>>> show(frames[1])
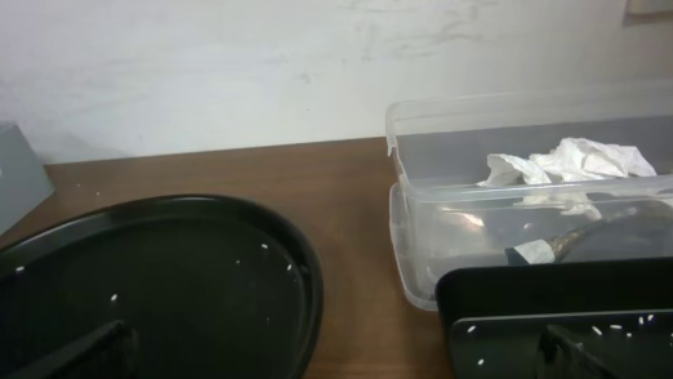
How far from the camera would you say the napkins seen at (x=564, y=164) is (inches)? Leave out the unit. 15.9
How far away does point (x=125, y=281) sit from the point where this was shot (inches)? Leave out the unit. 15.1
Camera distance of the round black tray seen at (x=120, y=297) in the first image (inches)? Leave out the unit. 14.4
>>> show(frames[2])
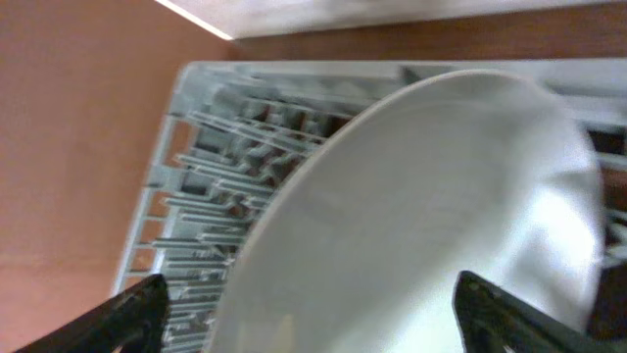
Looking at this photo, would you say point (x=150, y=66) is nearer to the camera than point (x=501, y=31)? no
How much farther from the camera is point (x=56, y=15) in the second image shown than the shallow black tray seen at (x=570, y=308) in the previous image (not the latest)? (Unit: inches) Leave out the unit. 4.5
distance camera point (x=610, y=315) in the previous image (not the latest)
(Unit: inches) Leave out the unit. 11.6
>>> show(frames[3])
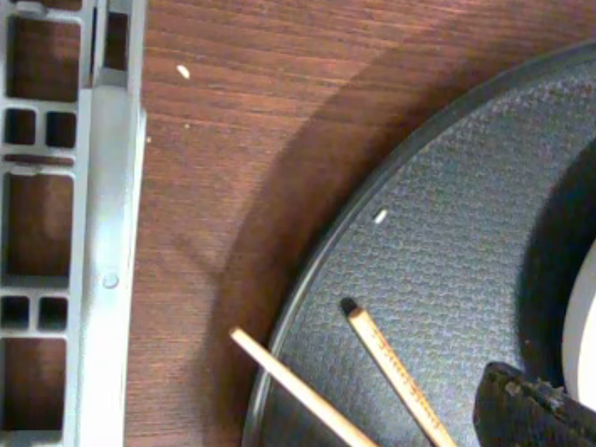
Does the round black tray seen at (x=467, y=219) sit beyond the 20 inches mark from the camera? no
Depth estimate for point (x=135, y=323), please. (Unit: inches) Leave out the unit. 8.6
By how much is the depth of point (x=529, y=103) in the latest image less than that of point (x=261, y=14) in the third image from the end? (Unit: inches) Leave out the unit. 11.5
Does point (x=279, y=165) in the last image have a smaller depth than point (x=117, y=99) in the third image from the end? yes
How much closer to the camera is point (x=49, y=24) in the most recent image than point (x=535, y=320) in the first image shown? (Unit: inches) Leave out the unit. 4.6
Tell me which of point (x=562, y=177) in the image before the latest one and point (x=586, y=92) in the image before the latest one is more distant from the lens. point (x=562, y=177) in the image before the latest one
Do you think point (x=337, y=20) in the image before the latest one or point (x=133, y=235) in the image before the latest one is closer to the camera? point (x=337, y=20) in the image before the latest one
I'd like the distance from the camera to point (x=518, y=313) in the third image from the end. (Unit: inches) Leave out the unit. 11.8
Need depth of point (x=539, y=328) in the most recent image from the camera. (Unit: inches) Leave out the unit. 11.1
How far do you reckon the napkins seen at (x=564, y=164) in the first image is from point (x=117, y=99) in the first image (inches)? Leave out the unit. 23.2
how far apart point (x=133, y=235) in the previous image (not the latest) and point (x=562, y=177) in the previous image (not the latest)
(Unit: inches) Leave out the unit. 17.7
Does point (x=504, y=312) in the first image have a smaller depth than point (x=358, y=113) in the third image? no
